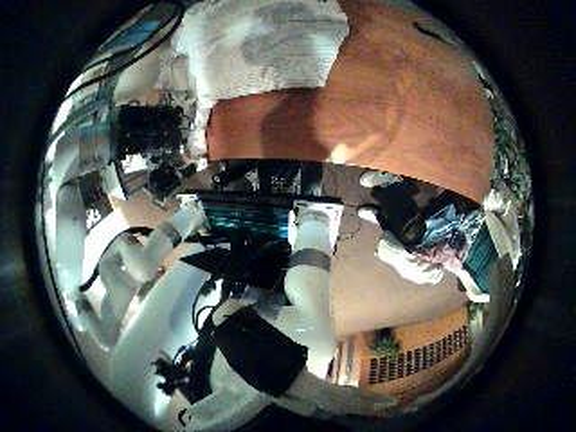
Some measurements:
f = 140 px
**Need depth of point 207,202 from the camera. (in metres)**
0.444 m

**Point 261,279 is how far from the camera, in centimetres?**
35.7 cm

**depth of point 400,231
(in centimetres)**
46.5 cm

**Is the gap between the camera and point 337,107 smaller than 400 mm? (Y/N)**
Y

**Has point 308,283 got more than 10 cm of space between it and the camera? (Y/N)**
Y

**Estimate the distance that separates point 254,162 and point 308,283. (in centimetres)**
66.0 cm

